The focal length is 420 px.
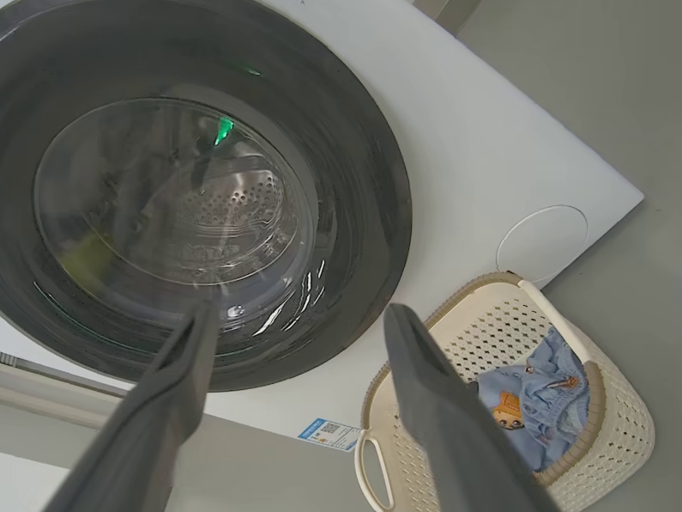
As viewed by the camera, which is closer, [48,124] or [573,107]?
[48,124]

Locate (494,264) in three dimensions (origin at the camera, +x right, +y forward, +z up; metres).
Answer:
(0.175, 0.513, -0.009)

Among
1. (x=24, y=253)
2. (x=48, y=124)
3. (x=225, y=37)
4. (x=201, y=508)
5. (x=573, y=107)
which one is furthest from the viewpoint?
(x=201, y=508)

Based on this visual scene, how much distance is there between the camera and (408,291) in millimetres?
522

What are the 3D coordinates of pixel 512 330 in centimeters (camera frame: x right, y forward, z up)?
(19.9, 52.5, -8.6)

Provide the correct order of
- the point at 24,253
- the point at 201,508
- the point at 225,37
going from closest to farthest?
the point at 225,37
the point at 24,253
the point at 201,508

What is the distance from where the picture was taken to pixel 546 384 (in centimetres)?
43.7

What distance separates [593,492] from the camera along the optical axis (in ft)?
1.297

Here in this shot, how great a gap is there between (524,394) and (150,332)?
427 millimetres

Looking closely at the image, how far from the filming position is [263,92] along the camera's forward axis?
0.325m

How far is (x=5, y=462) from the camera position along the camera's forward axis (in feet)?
3.934

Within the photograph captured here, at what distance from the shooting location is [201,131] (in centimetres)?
40.5

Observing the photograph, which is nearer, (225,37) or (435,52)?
(225,37)

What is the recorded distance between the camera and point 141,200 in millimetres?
449

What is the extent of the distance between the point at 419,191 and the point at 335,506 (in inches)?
22.45

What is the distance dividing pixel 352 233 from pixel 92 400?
1639 mm

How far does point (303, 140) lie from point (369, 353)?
32.3 cm

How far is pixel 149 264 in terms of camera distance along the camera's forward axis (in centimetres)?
49.6

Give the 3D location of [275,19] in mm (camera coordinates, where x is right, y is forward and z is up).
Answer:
(-45, 285, 165)

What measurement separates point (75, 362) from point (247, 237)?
258 millimetres

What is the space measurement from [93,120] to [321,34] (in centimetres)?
21.9

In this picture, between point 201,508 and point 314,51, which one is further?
point 201,508

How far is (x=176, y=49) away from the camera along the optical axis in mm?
300
